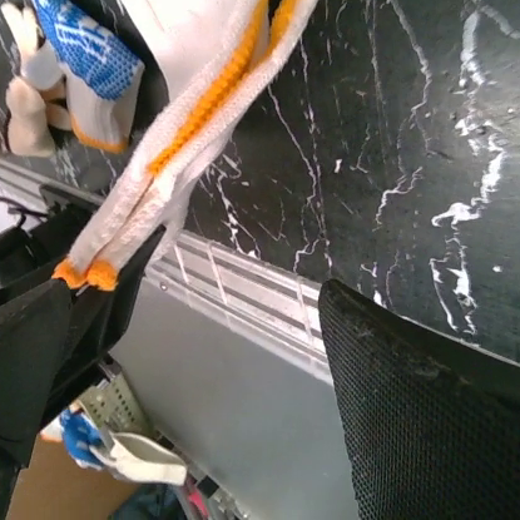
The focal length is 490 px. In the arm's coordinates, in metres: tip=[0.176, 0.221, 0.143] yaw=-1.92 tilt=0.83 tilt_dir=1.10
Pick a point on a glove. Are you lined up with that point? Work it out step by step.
Glove: at (186, 138)
Spot straight below the gripper: (413, 132)
Offset right in the image ≈ -0.059 m
Offset up in the image ≈ 0.003 m
Image right, in the arm's axes = (cos(yaw), sin(yaw)) = (cos(-1.92), sin(-1.92)) = (-0.342, -0.940)
Image up, in the arm's axes = (-sin(yaw), cos(yaw)) = (0.940, -0.342)
Move = offset right × image right + offset up × image up = -0.059 × (-0.342, -0.940) + 0.003 × (0.940, -0.342) = (0.023, 0.054) m
Goal = tip + move = (0.176, 0.221) + (0.023, 0.054) = (0.199, 0.275) m
Distance to move = √(0.023² + 0.054²) = 0.059 m
Lined up (within 0.02 m)? 0.059 ≥ 0.02, so no
